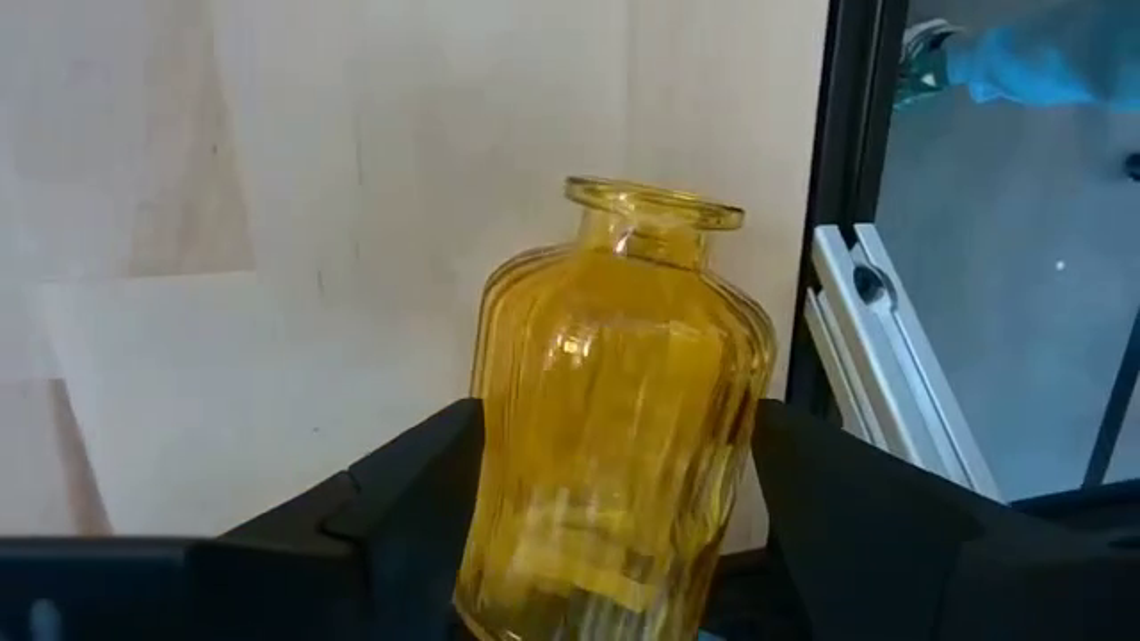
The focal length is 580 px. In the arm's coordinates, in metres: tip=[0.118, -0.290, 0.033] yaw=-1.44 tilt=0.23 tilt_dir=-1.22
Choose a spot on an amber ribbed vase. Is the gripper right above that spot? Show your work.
Amber ribbed vase: at (613, 392)
Spot straight below the gripper: (626, 426)
Offset right in the picture ≈ -0.006 m
Offset up in the picture ≈ 0.011 m
Picture right, in the arm's axes = (cos(yaw), sin(yaw)) = (cos(-1.44), sin(-1.44)) = (0.130, -0.991)
Picture up, in the arm's axes = (-sin(yaw), cos(yaw)) = (0.991, 0.130)
Move = offset right × picture right + offset up × picture up = -0.006 × (0.130, -0.991) + 0.011 × (0.991, 0.130) = (0.010, 0.007) m
Goal = tip + move = (0.118, -0.290) + (0.010, 0.007) = (0.128, -0.283) m
Distance to move = √(0.010² + 0.007²) = 0.012 m
Lined up (within 0.02 m)? 0.012 < 0.02, so yes
